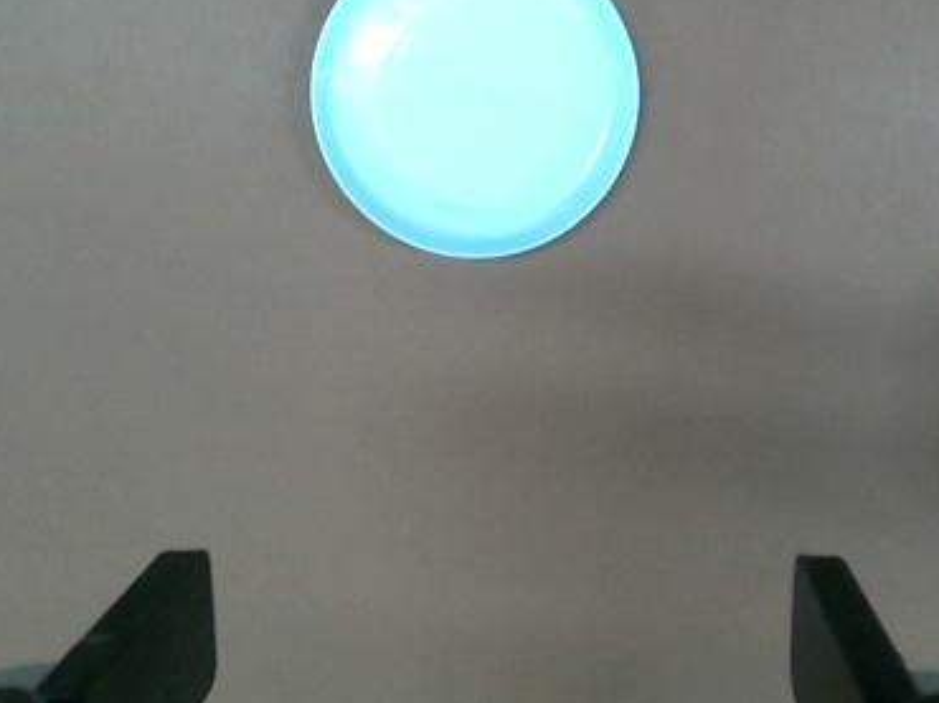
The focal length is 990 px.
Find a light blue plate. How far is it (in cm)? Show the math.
Pixel: (473, 62)
Endpoints: (313, 93), (638, 93)
Span in pixels = 638 - 313 = 325 px
Real span ≈ 18.5 cm
Distance from the camera = focal length × real span / span in pixels = 990 × 18.5 / 325 = 56.4 cm
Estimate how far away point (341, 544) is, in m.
0.597
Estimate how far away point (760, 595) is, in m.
0.633
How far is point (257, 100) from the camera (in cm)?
56.1
